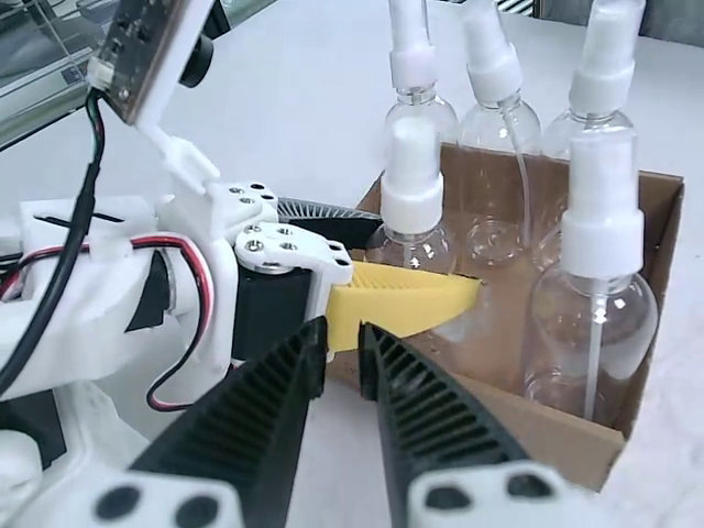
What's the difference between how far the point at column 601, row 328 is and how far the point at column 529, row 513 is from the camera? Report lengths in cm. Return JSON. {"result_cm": 10.3}
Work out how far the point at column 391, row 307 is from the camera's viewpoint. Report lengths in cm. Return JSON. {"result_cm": 18.2}
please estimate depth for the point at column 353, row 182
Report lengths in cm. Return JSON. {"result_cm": 40.8}
